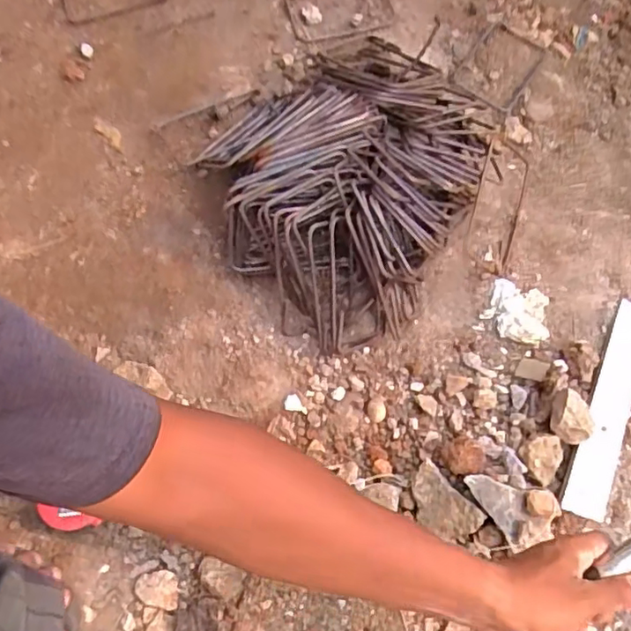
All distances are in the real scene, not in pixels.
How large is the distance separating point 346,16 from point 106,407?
27.67 inches

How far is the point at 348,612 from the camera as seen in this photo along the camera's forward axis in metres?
0.57

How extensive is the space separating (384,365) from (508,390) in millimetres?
139

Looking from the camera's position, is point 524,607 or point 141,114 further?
point 141,114

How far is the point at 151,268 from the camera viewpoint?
26.26 inches

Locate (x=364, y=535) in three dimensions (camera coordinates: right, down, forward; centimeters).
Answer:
(3.3, 15.0, 38.4)

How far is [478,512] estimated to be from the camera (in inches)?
22.34

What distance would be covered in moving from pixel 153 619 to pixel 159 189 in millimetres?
474

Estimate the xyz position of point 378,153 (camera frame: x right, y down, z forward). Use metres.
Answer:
(0.067, -0.169, 0.620)

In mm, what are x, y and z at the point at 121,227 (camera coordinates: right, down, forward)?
(-225, -100, 684)

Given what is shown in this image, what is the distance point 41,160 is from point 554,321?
0.65 metres

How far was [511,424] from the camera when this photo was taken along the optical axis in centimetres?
61.5

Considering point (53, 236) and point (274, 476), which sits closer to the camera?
point (274, 476)

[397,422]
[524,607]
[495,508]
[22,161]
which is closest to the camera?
[524,607]

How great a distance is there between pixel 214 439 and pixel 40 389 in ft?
0.37

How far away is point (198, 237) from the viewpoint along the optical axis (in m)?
0.68

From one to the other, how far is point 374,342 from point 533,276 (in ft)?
0.68

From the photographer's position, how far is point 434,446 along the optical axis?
2.044 feet

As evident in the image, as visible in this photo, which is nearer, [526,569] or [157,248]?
[526,569]

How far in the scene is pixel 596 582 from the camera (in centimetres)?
42.9

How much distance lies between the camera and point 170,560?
1.942 feet

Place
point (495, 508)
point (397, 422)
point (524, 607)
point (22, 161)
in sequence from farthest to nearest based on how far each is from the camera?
point (22, 161) > point (397, 422) > point (495, 508) > point (524, 607)

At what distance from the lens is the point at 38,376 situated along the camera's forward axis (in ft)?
0.94
